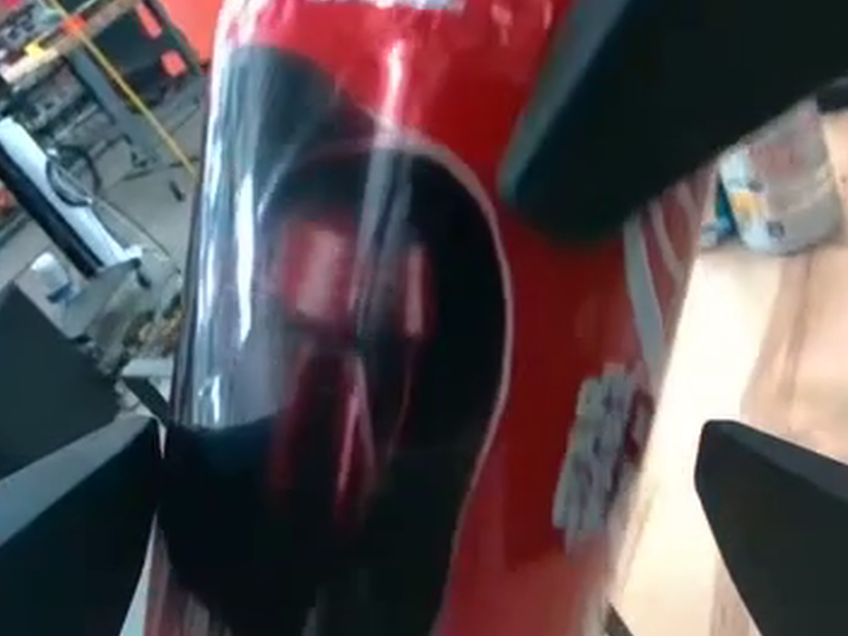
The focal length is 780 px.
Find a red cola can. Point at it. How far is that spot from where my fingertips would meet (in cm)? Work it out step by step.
Where the fingertips would meet: at (433, 452), depth ~ 11.0 cm
Red cola can: at (420, 357), depth ~ 8.1 cm
Ahead = object depth - fingertip depth = 8.1 - 11.0 = -2.9 cm
Right of the fingertips ~ -0.4 cm
Down from the fingertips ~ -1.5 cm
Straight-line distance = sqrt(ahead**2 + right**2 + down**2) = sqrt((-2.9)**2 + (-0.4)**2 + (-1.5)**2) = 3.3 cm
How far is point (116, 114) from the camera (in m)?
4.539
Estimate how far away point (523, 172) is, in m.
0.073
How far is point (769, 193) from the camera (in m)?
0.444
